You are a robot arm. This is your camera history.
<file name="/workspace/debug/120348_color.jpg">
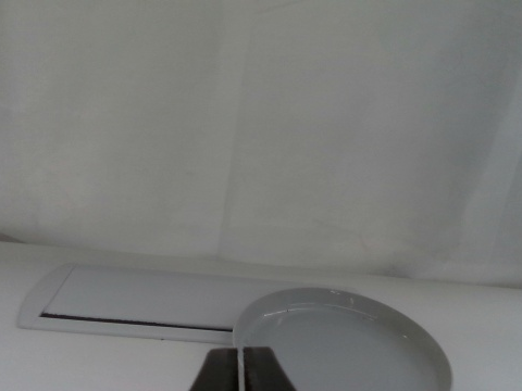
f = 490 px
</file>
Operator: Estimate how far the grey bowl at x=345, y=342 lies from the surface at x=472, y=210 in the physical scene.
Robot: 0.240 m
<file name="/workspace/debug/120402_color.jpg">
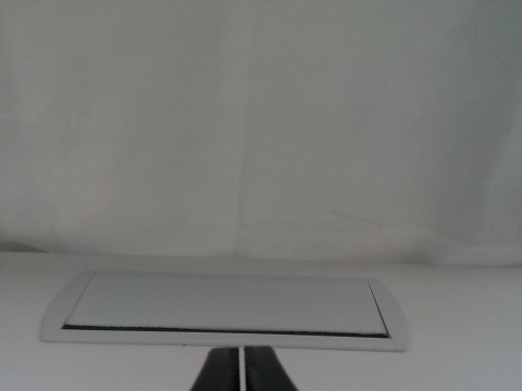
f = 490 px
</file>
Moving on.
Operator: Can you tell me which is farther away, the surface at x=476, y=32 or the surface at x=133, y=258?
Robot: the surface at x=133, y=258
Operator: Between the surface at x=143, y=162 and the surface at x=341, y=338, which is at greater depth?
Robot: the surface at x=143, y=162
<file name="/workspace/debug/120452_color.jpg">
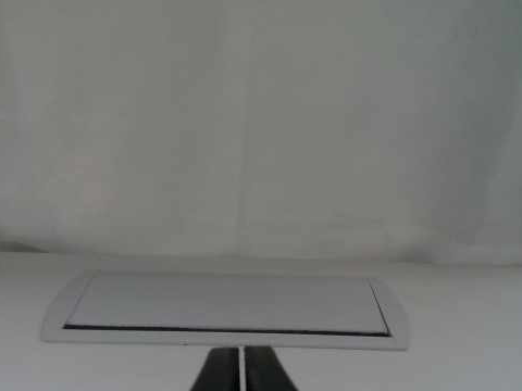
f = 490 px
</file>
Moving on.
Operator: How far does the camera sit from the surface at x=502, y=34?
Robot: 0.468 m
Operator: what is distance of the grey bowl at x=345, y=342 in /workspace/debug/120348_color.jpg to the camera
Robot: 0.457 m
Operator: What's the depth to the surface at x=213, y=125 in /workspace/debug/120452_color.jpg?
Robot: 0.511 m
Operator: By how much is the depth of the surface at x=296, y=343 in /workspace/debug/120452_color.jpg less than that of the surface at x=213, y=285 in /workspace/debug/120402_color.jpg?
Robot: 0.088 m
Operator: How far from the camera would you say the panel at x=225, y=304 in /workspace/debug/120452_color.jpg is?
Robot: 0.493 m
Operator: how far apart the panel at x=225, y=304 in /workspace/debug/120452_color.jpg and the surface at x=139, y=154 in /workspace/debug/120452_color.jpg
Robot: 0.184 m
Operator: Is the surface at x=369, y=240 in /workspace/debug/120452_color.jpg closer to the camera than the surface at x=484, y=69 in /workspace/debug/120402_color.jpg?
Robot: no
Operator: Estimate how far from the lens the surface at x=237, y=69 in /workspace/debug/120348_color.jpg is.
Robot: 0.499 m
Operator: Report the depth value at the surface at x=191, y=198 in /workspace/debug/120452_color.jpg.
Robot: 0.551 m
